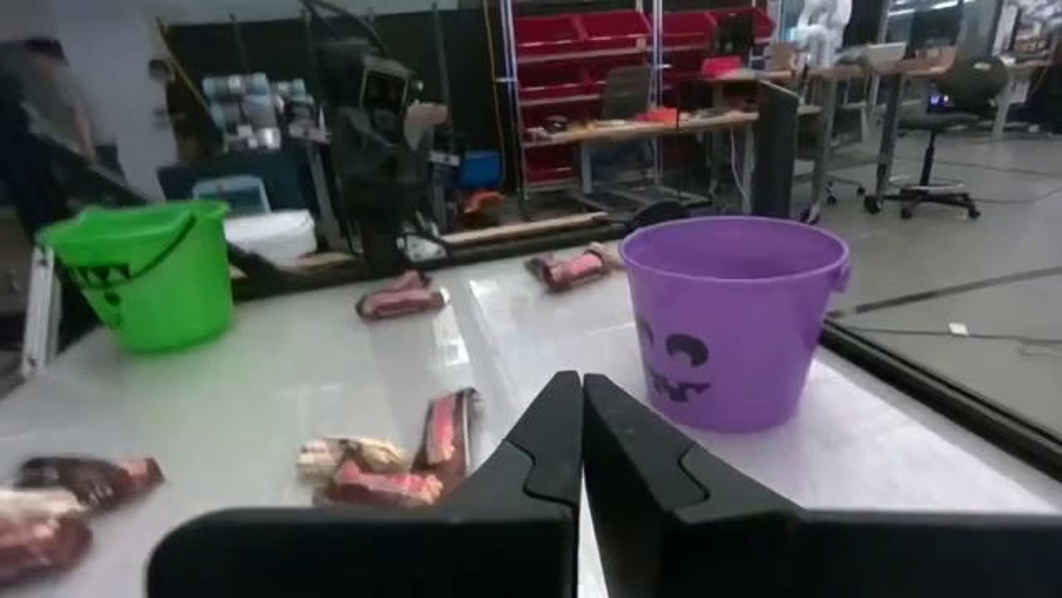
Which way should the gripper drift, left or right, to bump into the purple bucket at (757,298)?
right
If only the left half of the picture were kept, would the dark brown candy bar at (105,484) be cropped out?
no
